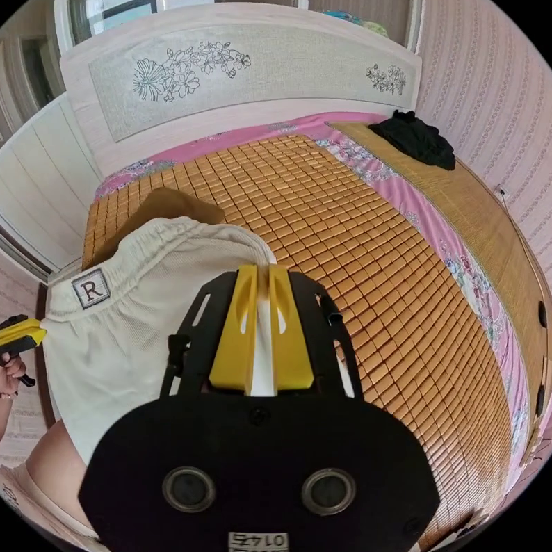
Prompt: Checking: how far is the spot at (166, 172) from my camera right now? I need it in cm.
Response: 47.7 cm.

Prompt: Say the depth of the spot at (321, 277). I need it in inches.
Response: 13.4 in.

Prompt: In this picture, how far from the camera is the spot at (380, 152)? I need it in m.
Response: 0.573 m.

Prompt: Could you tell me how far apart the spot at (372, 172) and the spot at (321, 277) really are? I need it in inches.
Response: 16.4 in.

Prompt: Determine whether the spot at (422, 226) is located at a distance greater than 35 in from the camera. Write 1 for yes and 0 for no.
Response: 0

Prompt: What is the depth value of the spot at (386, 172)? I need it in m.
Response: 0.514 m.

